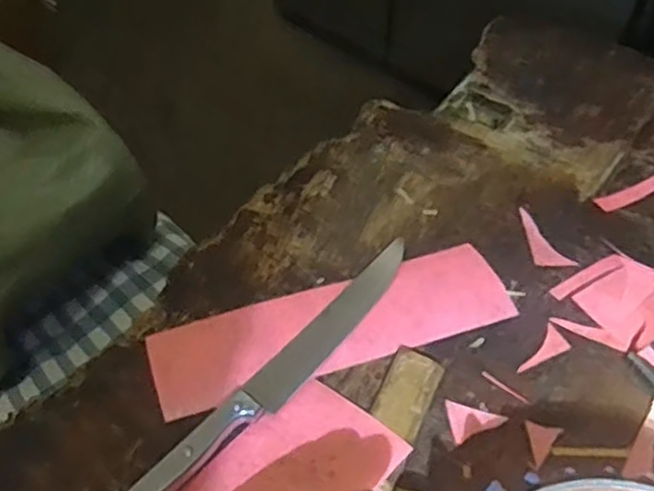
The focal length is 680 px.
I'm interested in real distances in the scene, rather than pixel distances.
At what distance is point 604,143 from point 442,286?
0.764ft

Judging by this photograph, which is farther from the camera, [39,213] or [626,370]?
[39,213]

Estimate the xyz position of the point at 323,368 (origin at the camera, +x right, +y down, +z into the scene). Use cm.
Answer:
(-0.4, 8.8, 49.3)

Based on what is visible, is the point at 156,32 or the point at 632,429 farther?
the point at 156,32

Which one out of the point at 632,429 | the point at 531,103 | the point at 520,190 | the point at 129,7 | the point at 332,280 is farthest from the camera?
the point at 129,7

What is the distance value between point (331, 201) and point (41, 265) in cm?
30.1

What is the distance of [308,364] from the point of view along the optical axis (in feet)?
1.607

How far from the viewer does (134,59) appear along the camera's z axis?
5.226 feet

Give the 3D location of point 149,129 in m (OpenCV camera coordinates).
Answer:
(-0.402, -0.263, 1.500)

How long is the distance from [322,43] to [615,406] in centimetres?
139.3

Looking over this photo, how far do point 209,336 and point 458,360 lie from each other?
0.594 ft

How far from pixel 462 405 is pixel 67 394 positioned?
0.275 metres

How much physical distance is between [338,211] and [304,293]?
0.091 m

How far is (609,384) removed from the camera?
0.495 meters

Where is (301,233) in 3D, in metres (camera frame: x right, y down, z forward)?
(-0.022, -0.011, 0.573)

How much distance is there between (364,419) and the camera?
0.462 metres

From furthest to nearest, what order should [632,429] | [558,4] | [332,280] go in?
[558,4], [332,280], [632,429]

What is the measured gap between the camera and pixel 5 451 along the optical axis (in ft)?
1.433

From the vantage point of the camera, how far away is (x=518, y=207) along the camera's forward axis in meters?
0.600

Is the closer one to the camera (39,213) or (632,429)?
(632,429)

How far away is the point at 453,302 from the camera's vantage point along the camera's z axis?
53.2cm

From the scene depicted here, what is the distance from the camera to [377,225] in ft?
1.912

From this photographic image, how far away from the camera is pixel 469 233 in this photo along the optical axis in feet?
1.908
